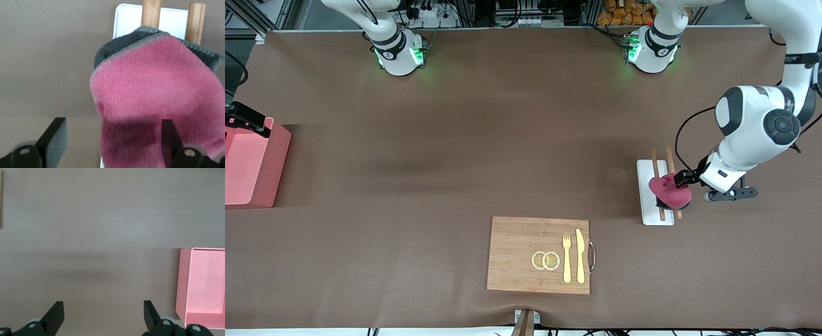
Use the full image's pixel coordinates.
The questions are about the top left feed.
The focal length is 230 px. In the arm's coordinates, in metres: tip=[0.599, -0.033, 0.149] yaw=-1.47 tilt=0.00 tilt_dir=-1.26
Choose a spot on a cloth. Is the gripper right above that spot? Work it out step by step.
Cloth: at (165, 89)
Where the gripper would land: (113, 136)
Error right in the image ≈ 0.037 m
Error up in the image ≈ 0.034 m
Image right, in the arm's axes = (cos(yaw), sin(yaw)) = (cos(-1.47), sin(-1.47)) = (0.101, -0.995)
Image up, in the arm's axes = (-sin(yaw), cos(yaw)) = (0.995, 0.101)
Move = error right × image right + error up × image up = 0.037 × (0.101, -0.995) + 0.034 × (0.995, 0.101) = (0.038, -0.033) m
Target = tip + move = (0.599, -0.033) + (0.038, -0.033) = (0.637, -0.066) m
Distance to move = √(0.038² + (-0.033)²) = 0.050 m
Lined up (within 0.02 m)? 0.050 ≥ 0.02, so no
